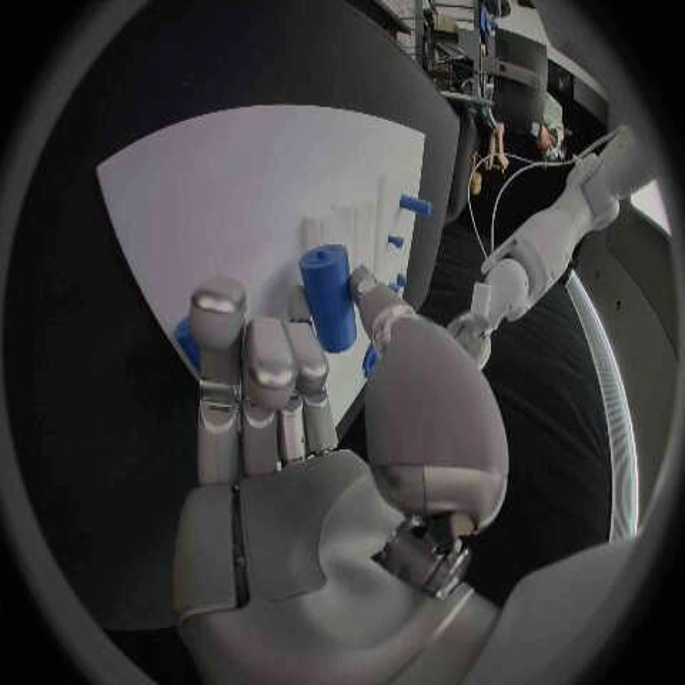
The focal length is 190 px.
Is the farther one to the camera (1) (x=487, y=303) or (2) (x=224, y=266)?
(1) (x=487, y=303)

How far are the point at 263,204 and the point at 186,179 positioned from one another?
4.8cm

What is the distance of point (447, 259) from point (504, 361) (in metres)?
1.001

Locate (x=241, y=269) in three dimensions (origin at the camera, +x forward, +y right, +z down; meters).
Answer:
(0.109, -0.059, -0.036)

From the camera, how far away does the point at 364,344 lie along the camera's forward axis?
0.329 metres

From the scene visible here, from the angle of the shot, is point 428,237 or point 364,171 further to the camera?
point 428,237

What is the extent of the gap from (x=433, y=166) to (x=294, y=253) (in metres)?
0.386

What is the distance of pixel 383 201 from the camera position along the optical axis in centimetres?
19.8

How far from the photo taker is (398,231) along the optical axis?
25.8 centimetres

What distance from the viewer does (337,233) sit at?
0.504 feet

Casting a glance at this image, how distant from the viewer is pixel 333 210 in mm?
143

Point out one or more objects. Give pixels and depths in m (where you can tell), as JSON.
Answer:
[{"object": "cylinder", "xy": [328, 296]}, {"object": "board", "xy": [243, 199], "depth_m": 0.091}]

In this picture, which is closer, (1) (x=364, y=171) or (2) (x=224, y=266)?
(2) (x=224, y=266)

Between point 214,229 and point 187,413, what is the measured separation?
0.102 meters

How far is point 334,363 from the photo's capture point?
258 mm

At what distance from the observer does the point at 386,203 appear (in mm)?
204

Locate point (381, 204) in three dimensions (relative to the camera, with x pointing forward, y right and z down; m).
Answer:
(0.199, 0.053, -0.128)

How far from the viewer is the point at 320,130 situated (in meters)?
0.107
